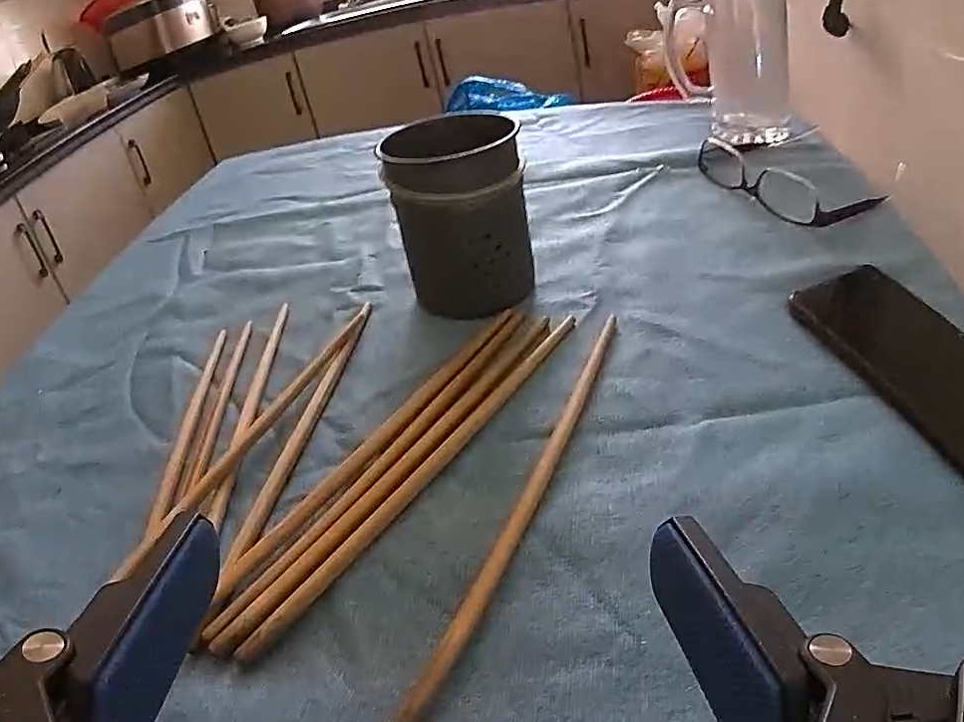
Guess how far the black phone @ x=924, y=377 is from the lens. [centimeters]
23 centimeters
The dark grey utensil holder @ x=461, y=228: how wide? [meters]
0.07 meters
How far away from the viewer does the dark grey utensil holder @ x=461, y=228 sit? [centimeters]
32 centimeters
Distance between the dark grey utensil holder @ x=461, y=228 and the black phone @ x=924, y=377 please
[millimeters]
254 millimeters
